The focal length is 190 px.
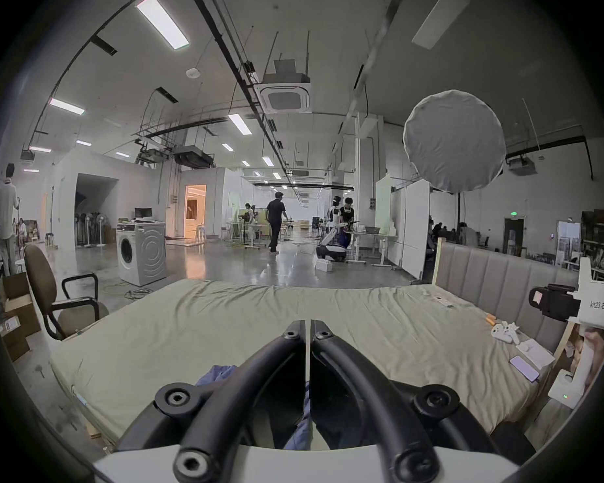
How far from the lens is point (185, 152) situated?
5.322 m

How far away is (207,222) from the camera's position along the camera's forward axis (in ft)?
22.150

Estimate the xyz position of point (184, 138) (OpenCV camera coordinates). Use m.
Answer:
(-4.861, -4.192, 5.893)

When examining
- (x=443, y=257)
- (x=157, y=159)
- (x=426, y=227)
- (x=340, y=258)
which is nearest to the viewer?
(x=443, y=257)

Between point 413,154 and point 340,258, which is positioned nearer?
point 413,154

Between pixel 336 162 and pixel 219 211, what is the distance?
5.305m

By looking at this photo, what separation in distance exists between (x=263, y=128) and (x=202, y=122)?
185.5 cm

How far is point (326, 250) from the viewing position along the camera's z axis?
423.0 centimetres

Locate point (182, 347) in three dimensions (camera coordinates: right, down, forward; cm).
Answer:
(-41.5, 36.9, 49.1)

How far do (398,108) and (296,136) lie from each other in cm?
455.5

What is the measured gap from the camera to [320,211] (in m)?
7.552

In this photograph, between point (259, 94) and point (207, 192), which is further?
point (207, 192)

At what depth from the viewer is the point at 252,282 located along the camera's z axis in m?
2.689

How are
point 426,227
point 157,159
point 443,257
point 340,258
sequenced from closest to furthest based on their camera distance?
point 443,257 < point 426,227 < point 340,258 < point 157,159

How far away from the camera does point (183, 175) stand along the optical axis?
6542mm

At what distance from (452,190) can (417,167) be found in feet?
1.185

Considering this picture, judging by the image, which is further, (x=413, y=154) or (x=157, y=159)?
(x=157, y=159)

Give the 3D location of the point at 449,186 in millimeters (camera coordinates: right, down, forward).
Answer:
(1199, -450, 1162)

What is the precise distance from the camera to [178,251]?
4421 mm

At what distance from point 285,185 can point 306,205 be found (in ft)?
4.020

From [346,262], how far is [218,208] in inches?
208.14

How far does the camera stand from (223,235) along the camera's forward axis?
674.9 centimetres

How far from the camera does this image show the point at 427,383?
0.360 meters
